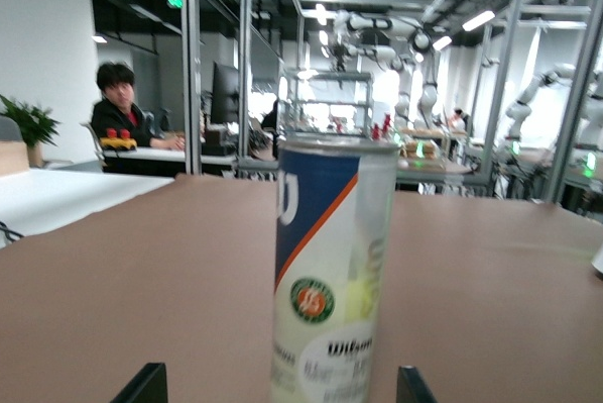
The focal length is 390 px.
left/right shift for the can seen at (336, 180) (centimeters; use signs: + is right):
2.6
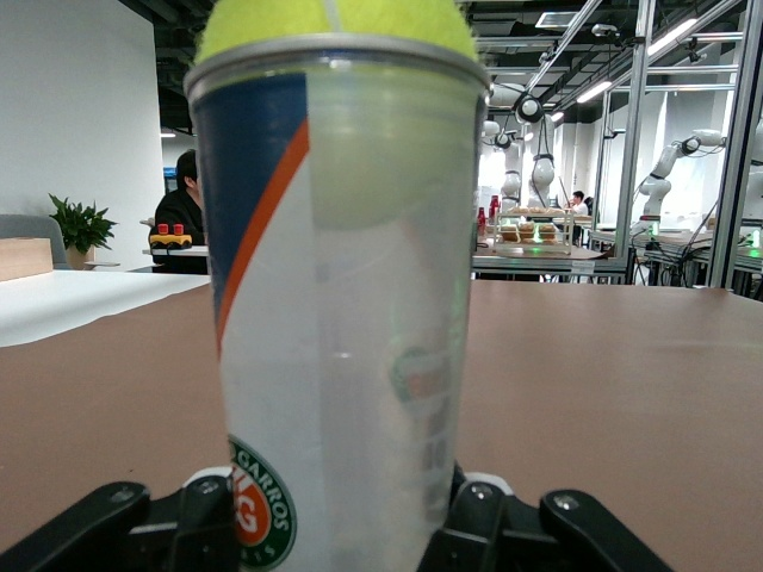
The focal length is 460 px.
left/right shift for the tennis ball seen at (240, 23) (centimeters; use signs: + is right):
-1.3
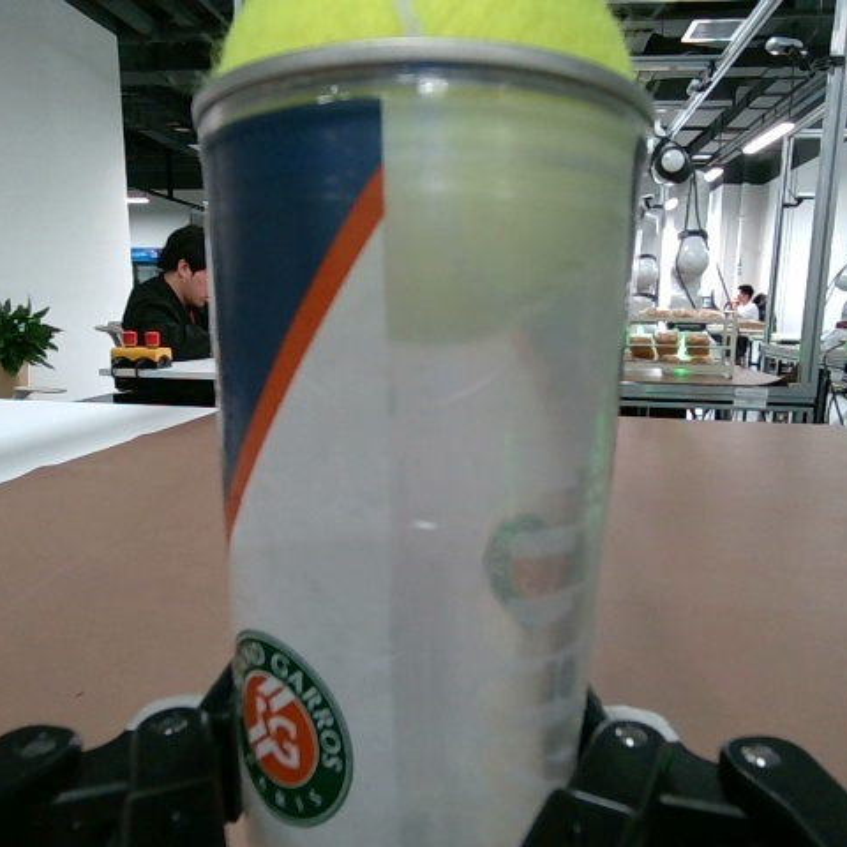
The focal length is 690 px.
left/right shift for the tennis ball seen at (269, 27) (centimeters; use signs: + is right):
-1.1
